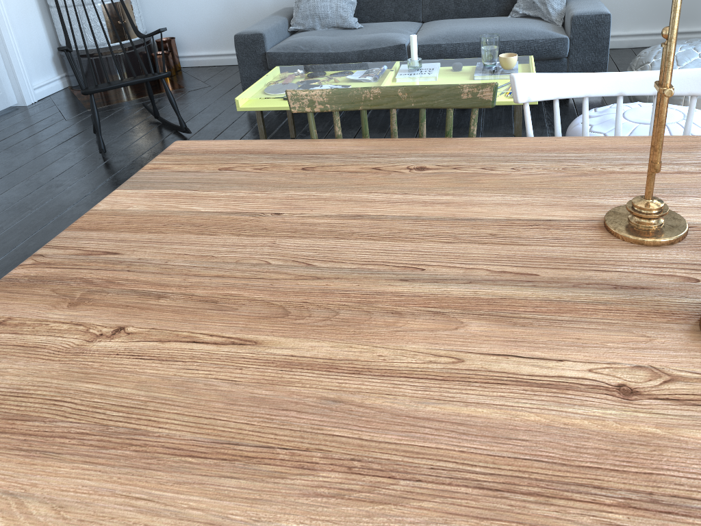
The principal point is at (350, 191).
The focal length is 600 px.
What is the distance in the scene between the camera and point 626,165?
42.8 inches

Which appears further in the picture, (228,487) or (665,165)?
(665,165)

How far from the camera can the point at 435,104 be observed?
1.32 metres

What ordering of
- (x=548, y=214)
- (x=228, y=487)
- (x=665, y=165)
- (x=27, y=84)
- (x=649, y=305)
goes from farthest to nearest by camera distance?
1. (x=27, y=84)
2. (x=665, y=165)
3. (x=548, y=214)
4. (x=649, y=305)
5. (x=228, y=487)

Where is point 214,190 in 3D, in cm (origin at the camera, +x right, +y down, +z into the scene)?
(-26, 0, 117)

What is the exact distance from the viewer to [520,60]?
1180cm

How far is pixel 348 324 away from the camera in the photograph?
759mm

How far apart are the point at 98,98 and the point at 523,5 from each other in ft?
10.7

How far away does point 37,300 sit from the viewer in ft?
2.89

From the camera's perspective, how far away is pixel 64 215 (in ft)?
9.34

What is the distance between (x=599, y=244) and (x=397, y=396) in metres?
0.41

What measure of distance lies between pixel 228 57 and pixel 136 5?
33.7 inches

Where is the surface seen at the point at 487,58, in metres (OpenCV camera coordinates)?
(0.67, -0.65, 2.94)

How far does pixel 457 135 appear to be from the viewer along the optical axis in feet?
10.8

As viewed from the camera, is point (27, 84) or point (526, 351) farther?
point (27, 84)

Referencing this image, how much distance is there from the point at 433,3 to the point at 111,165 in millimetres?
2489

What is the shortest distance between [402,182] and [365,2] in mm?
3603

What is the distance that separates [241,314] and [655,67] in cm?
291

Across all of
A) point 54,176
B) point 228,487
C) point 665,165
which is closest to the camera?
point 228,487

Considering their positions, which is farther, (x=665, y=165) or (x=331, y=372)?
(x=665, y=165)

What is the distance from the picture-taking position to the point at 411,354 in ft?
2.29

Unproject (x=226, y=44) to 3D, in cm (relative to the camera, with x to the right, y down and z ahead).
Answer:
(-109, -129, 532)

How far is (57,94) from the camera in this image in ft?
16.5
